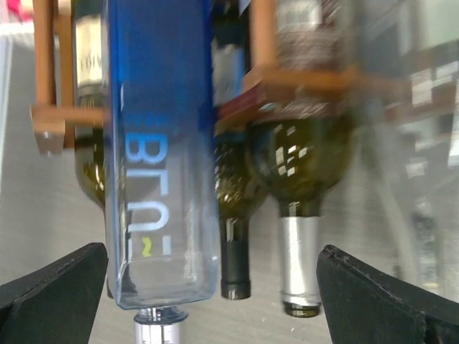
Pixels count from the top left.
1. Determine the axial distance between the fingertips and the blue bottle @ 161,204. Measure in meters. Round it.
I'd say 0.05 meters.
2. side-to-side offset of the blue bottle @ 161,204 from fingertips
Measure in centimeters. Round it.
Just about 3 centimeters left.
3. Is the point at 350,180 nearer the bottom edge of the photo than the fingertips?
No.
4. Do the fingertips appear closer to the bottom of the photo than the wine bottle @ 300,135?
Yes.
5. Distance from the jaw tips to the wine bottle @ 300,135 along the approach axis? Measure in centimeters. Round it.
About 10 centimeters, forward only.
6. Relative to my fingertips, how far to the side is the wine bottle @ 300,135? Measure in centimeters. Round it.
6 centimeters right.
